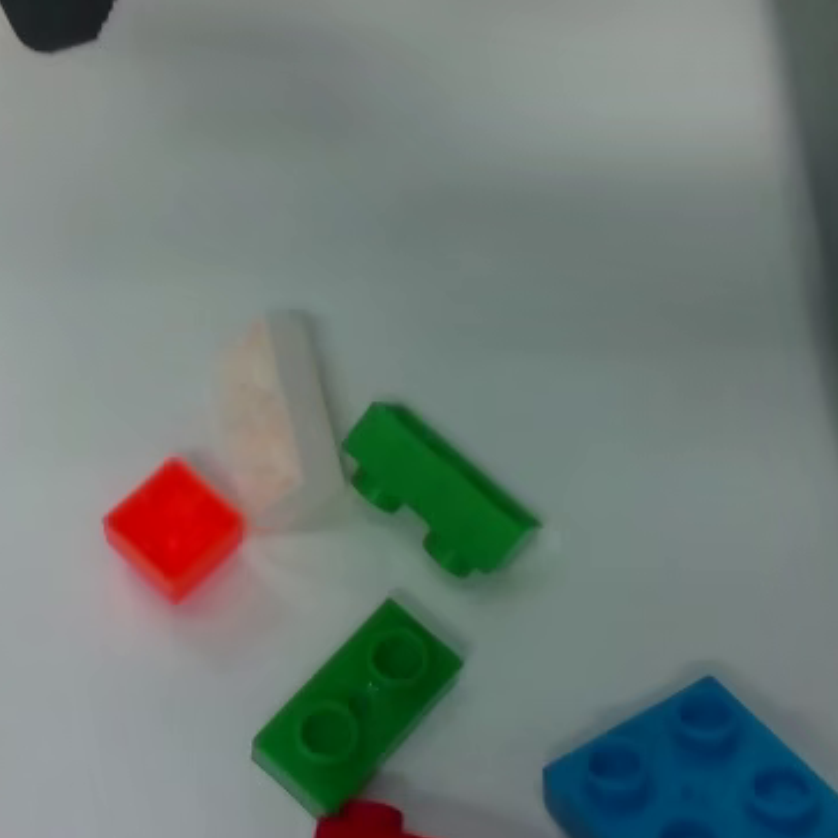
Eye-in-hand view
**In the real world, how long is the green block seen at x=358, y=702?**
About 3.3 cm

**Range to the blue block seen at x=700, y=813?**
About 19.9 cm

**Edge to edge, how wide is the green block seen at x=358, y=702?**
About 1.6 cm

